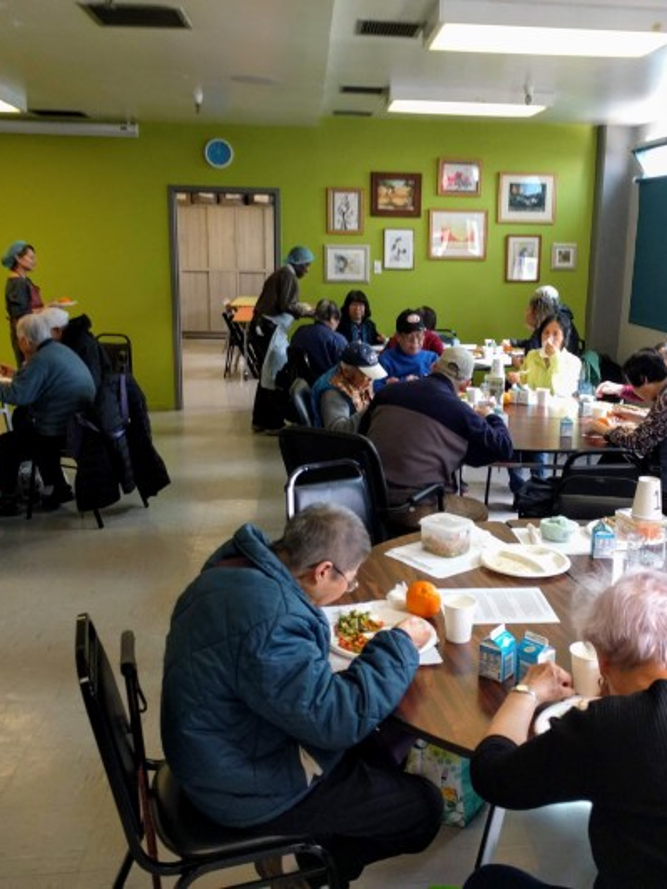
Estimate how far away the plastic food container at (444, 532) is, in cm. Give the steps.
Edges: (420, 526), (475, 526)
Real size ≈ 16.1 cm
Apparent size = 475 − 420 = 55 px
Focal length ≈ 870 px
Depth = focal length × real size / apparent size = 870 × 16.1 / 55 = 254.7 cm
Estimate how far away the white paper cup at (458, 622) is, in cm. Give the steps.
Edges: (458, 593), (458, 645)
Real size ≈ 11.8 cm
Apparent size = 645 − 593 = 52 px
Depth = focal length × real size / apparent size = 870 × 11.8 / 52 = 197.4 cm
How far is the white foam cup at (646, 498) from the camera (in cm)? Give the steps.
Edges: (646, 475), (646, 520)
Real size ≈ 13.3 cm
Apparent size = 520 − 475 = 45 px
Depth = focal length × real size / apparent size = 870 × 13.3 / 45 = 257.1 cm
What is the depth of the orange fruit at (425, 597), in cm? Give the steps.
Edges: (423, 580), (423, 618)
Real size ≈ 9.4 cm
Apparent size = 618 − 580 = 38 px
Depth = focal length × real size / apparent size = 870 × 9.4 / 38 = 215.2 cm
